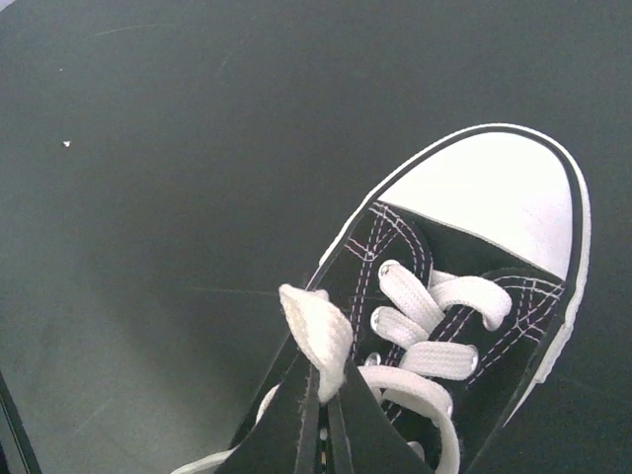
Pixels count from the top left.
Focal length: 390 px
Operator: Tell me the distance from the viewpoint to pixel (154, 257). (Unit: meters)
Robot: 0.219
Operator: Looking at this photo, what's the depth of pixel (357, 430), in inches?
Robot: 2.4
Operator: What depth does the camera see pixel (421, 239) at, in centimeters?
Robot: 13.6
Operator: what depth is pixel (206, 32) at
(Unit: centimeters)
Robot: 29.0
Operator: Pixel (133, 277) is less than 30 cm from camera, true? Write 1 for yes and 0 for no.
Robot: 1
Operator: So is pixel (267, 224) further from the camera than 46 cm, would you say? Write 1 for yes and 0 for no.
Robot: 0
